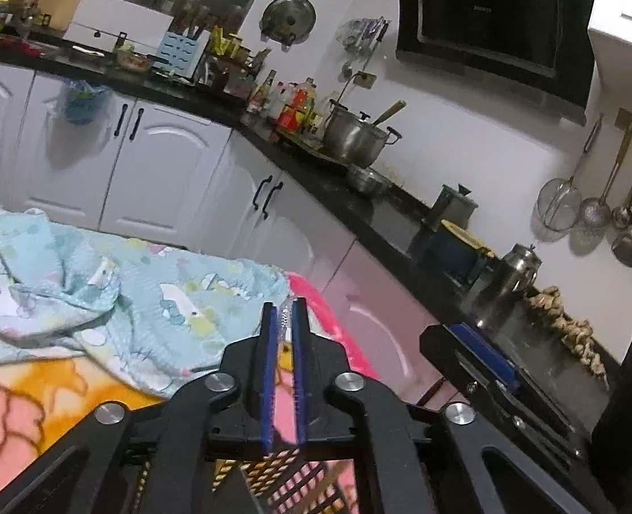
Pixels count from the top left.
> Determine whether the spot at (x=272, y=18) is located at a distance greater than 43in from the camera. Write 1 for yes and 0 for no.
1
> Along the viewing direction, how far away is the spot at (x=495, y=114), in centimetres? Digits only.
107.4
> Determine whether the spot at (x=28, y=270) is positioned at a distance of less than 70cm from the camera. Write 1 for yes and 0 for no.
1
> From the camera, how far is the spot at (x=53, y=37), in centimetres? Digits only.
103.0
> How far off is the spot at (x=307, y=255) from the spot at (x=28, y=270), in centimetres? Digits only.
65.9
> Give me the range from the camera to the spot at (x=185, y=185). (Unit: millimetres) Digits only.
1345
